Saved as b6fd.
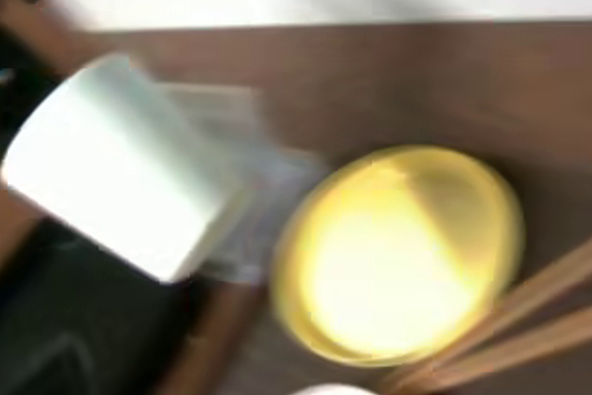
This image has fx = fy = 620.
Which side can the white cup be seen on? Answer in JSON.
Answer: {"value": "left"}
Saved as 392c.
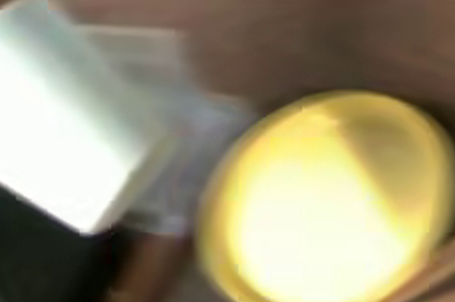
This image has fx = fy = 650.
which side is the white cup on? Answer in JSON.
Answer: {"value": "left"}
